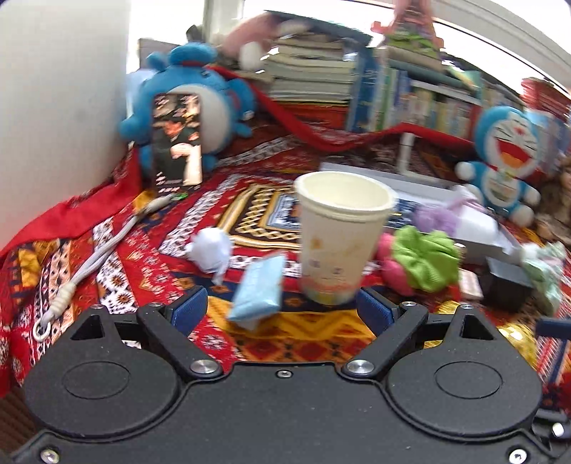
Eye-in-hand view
Depth estimate for the point at (490, 188), please. Report lengths in metres. Leave out the unit.
Answer:
0.43
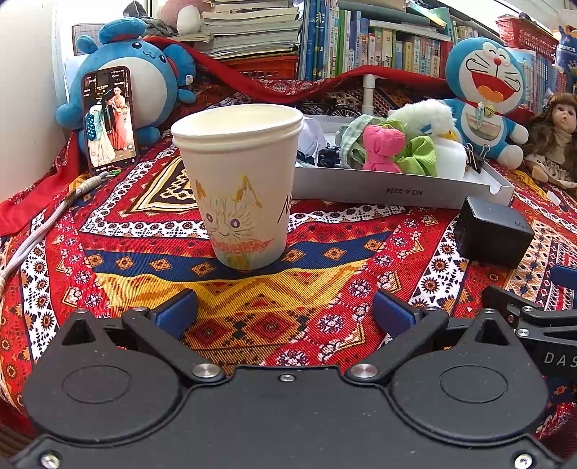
Depth estimate for the point at (402, 217), please. Report lengths in metres. Leave out the unit.
Answer:
0.23
